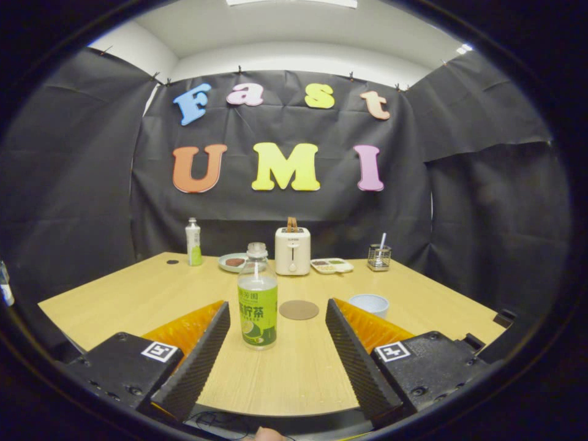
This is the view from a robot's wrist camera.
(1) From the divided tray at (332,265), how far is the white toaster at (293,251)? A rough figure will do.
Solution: about 20 cm
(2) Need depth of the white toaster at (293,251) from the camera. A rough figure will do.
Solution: about 66 cm
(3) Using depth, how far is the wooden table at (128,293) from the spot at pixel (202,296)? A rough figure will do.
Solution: about 23 cm
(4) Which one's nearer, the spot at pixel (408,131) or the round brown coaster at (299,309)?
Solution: the round brown coaster at (299,309)
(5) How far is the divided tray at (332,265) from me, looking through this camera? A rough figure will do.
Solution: about 75 cm
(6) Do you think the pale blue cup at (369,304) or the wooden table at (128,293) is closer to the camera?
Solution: the pale blue cup
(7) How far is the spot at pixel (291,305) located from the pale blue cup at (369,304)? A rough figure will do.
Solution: about 20 cm
